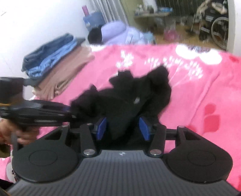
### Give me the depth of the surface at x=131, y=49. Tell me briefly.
About 484 millimeters.

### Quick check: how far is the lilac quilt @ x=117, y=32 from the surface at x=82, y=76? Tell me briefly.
Roughly 546 millimeters in a straight line.

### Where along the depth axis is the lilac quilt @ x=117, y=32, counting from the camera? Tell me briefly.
Estimated at 788 millimeters.

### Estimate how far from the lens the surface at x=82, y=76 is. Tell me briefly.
455 millimeters, roughly.

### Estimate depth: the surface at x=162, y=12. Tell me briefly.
1408 millimeters, roughly.

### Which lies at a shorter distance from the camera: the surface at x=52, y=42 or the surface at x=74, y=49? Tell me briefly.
the surface at x=52, y=42

